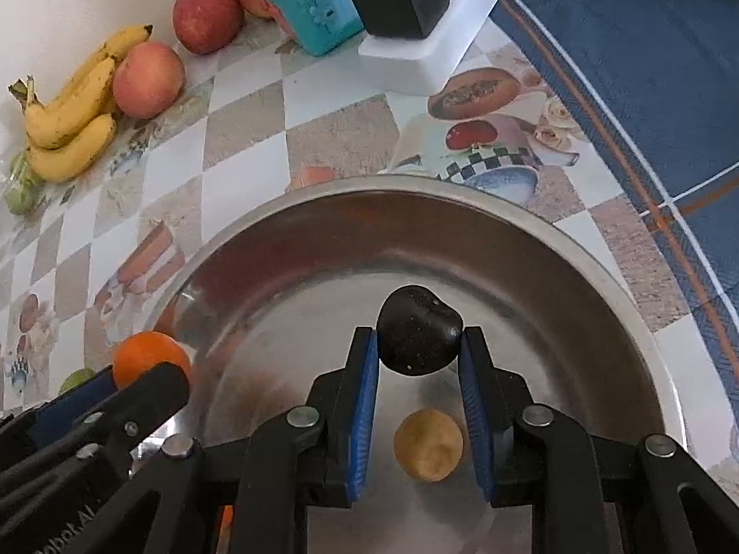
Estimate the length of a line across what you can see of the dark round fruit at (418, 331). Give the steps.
Real span ≈ 2.8 cm
Edges: (411, 375), (426, 288)
Span in the image = √((426 - 411)² + (375 - 288)²) = 88 px
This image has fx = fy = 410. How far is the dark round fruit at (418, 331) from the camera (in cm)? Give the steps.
Distance = focal length · real span / span in the image = 410 · 2.8 / 88 = 13.0 cm
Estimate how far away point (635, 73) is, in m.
0.20
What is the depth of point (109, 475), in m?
0.06
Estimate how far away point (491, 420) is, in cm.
7.7
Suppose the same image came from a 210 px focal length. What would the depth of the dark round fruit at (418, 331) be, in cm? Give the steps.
Distance = focal length · real span / span in the image = 210 · 2.8 / 88 = 6.7 cm
